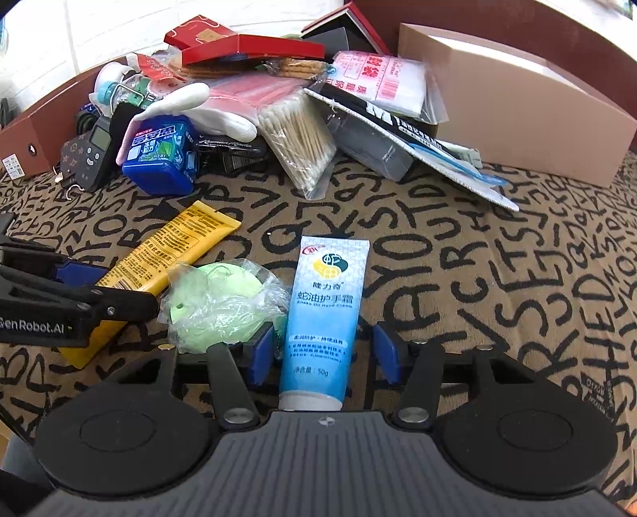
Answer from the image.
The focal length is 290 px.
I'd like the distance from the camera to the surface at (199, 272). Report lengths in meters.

About 0.159 meters

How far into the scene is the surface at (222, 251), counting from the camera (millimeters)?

About 198 millimeters

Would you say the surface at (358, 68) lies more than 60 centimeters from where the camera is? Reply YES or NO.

NO

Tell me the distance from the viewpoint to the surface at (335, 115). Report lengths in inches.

About 9.5 inches

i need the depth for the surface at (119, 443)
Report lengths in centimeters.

About 3.9 centimeters

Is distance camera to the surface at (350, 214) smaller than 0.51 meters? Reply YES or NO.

YES

